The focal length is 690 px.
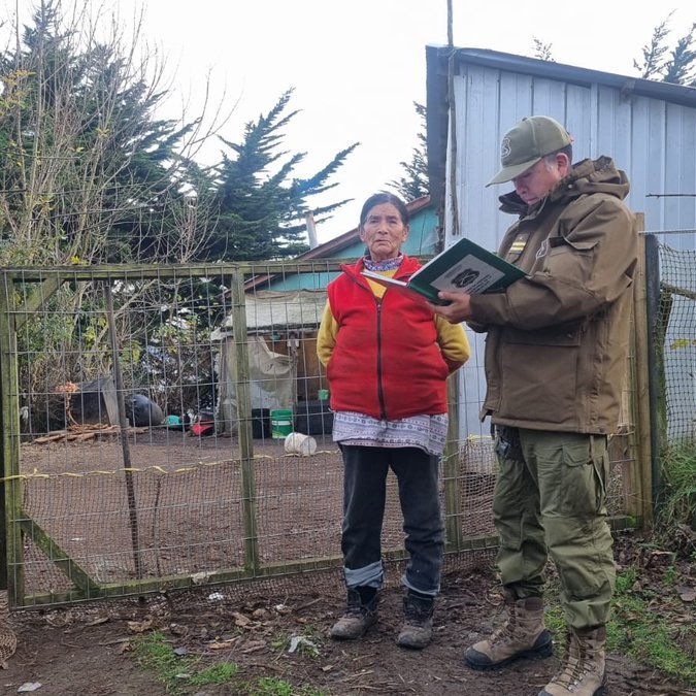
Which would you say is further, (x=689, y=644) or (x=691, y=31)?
(x=691, y=31)

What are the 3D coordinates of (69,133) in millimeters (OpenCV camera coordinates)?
(-4494, -3462, 11188)

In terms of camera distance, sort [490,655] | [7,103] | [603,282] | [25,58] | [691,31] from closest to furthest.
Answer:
[603,282] < [490,655] < [7,103] < [25,58] < [691,31]

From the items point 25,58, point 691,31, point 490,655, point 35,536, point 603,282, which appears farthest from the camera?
point 691,31

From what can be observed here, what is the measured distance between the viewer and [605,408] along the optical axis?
2500 millimetres

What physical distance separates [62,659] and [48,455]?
465 cm

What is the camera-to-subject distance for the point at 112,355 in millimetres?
3650

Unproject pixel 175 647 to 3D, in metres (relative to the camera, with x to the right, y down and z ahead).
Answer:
(-0.79, 1.38, 3.20)

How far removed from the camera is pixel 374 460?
3150 mm

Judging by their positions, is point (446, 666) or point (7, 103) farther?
point (7, 103)

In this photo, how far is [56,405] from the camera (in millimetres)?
9758

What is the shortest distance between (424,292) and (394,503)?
232 centimetres

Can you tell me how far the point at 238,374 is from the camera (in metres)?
3.71

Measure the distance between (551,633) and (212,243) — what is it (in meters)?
15.5

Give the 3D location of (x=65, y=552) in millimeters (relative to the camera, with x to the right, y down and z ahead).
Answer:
(-1463, 1057, 3590)

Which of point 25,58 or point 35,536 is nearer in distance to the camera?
point 35,536

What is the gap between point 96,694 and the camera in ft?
9.24

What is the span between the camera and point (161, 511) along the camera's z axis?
17.3ft

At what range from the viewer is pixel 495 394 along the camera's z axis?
275cm

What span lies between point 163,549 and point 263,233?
642 inches

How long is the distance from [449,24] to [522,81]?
1253mm

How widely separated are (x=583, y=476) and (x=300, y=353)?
956 cm

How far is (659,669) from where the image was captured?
2.84 meters
